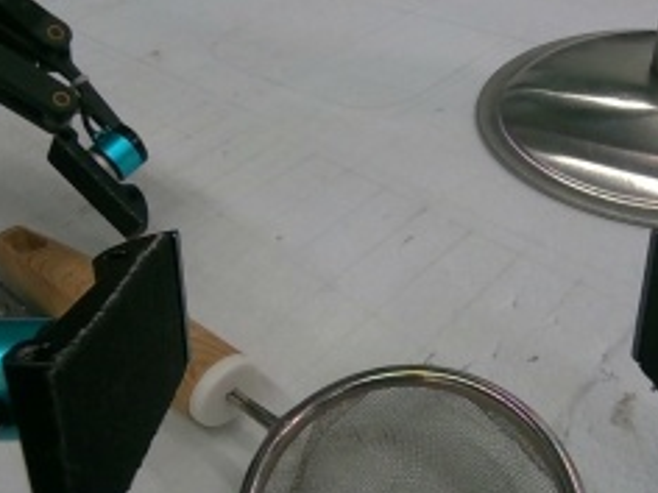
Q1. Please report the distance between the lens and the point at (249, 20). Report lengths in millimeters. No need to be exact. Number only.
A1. 372

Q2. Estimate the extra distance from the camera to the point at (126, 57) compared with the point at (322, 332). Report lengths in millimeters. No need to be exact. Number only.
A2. 179

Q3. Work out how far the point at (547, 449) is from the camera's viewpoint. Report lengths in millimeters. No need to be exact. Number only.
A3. 139

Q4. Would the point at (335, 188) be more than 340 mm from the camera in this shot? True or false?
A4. false

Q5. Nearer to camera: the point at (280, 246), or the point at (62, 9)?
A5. point at (280, 246)

